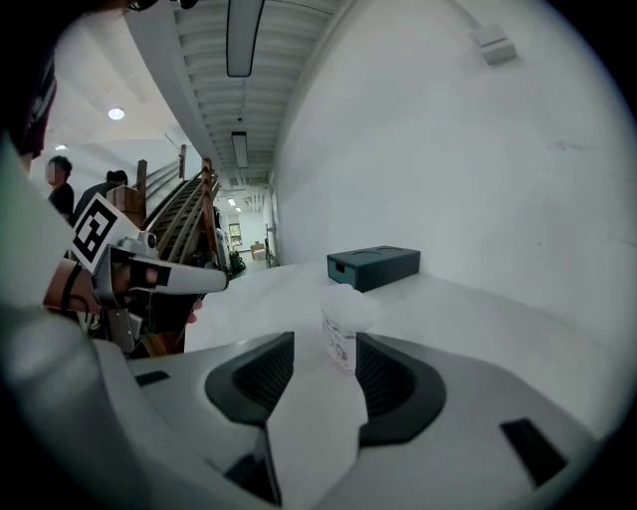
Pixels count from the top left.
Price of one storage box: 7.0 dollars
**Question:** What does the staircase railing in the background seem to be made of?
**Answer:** The railing seems to be made of wood.

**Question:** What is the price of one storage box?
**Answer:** 7.0 dollars

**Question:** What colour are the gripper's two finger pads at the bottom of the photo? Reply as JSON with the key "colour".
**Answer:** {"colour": "black"}

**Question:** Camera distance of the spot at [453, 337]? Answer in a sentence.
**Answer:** Its depth is about 159 mm.

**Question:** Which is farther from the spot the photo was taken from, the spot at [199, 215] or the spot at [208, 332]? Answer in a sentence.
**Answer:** The spot at [199, 215], it's more distant.

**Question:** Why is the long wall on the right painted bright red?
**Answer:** The wall on the right isn't red; it is white.

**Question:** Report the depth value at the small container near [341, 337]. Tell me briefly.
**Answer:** 134 mm or so.

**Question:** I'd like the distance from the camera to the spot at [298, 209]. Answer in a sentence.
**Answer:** The depth is 1466 mm.

